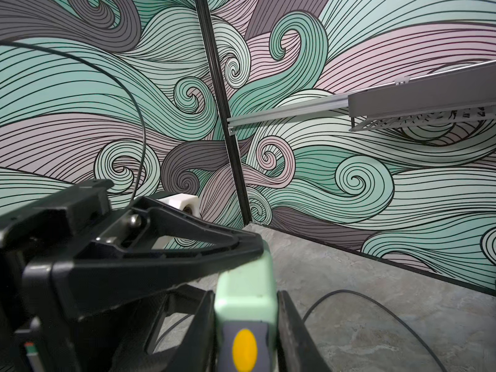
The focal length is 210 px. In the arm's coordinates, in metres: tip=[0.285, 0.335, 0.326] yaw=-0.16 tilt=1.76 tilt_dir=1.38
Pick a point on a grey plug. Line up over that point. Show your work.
Grey plug: pixel (245, 349)
Where the gripper would land: (244, 303)
Gap right in the picture: about 0.002 m
Gap up in the picture: about -0.025 m
Picture right, in the arm's axes = (cos(yaw), sin(yaw)) = (cos(-0.16), sin(-0.16)) = (0.987, -0.159)
Picture up, in the arm's axes = (-sin(yaw), cos(yaw)) = (0.159, 0.987)
Move = gap right * picture right + gap up * picture up = 0.002 * (0.987, -0.159) + (-0.025) * (0.159, 0.987) = (-0.002, -0.025) m
New position = tip + move = (0.285, 0.335) + (-0.002, -0.025) = (0.283, 0.310) m
Distance to move = sqrt((-0.002)^2 + (-0.025)^2) = 0.025 m
Lined up before moving (within 0.02 m)? 0.025 >= 0.02, so no
